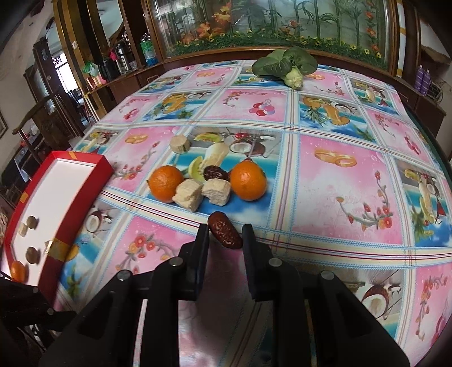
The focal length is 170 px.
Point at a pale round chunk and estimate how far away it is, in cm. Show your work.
Pixel: (181, 144)
Endpoints: (170, 147), (189, 140)
Size in pixels = √((189 - 170)² + (147 - 140)²) = 20 px
Actual size ≈ 2.4 cm
Distance = focal length × actual size / size in pixels = 170 × 2.4 / 20 = 20.4 cm
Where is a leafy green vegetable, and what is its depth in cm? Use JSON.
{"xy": [285, 66], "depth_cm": 26.6}
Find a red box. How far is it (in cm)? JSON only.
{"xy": [104, 169], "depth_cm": 19.0}
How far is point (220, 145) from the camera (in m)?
0.202
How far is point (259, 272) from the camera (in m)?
0.073
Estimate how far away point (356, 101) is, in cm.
24.6
